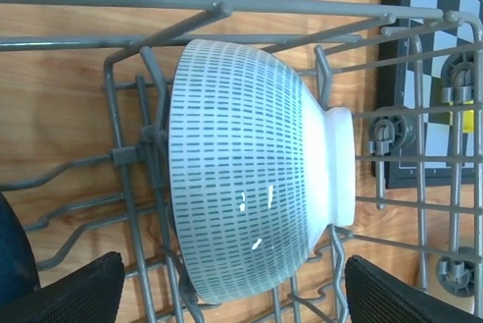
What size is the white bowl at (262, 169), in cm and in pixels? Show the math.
Real span ~ 9.0 cm
Edges: (258, 50), (265, 290)
Span in the image = sqrt((265 - 258)**2 + (290 - 50)**2) = 240 px
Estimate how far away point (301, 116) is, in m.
0.149
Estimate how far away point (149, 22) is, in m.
0.201
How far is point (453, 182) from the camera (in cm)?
24.4
